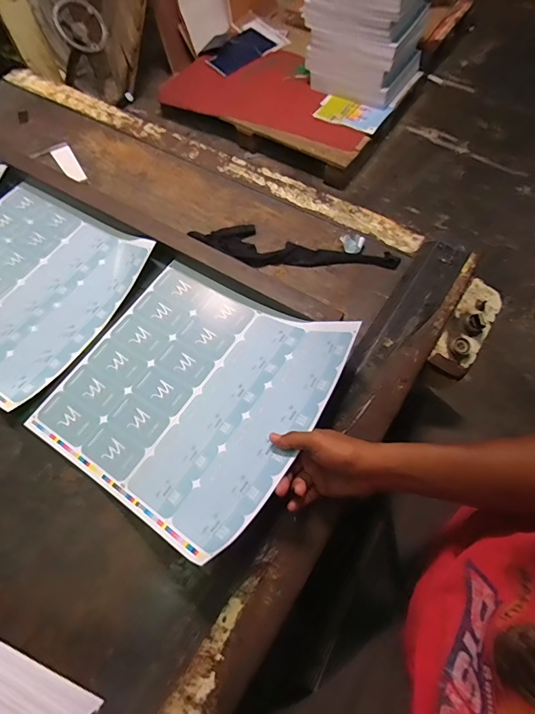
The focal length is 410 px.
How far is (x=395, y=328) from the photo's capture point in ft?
2.109

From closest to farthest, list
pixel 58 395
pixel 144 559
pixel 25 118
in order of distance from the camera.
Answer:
pixel 144 559, pixel 58 395, pixel 25 118

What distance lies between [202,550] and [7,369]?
449mm

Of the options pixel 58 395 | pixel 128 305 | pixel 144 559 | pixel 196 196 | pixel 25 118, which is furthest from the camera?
pixel 25 118

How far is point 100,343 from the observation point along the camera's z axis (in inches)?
26.67

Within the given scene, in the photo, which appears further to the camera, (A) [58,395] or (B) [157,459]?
(A) [58,395]

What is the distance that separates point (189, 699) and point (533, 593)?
0.374m

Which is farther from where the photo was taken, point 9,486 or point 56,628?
point 9,486

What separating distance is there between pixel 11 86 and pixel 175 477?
1.112m

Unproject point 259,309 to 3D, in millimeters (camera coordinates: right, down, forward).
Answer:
(-14, -79, 682)

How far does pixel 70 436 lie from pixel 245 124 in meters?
1.824

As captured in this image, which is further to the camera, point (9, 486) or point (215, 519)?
point (9, 486)

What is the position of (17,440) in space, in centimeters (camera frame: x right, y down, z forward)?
(-37.3, 12.5, 61.4)

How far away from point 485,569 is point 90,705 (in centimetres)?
39.1

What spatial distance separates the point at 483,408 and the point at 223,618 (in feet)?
4.159

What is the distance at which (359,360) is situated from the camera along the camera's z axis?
24.53 inches

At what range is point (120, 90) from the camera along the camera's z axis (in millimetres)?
2243

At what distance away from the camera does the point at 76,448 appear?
23.75 inches

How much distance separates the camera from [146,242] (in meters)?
0.725

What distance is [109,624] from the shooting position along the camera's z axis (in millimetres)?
510

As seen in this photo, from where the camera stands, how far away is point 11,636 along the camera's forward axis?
0.500 meters

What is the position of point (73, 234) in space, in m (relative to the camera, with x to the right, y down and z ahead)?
(-0.368, -0.233, 0.783)

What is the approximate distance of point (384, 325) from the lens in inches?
25.29
